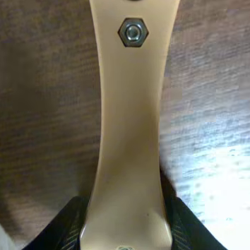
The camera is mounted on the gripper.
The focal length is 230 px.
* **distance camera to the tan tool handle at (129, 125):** 8 cm
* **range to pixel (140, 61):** 8 cm
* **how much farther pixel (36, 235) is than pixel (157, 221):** 2 cm
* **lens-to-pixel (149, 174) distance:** 8 cm
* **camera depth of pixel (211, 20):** 7 cm
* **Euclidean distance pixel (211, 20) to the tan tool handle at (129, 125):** 4 cm
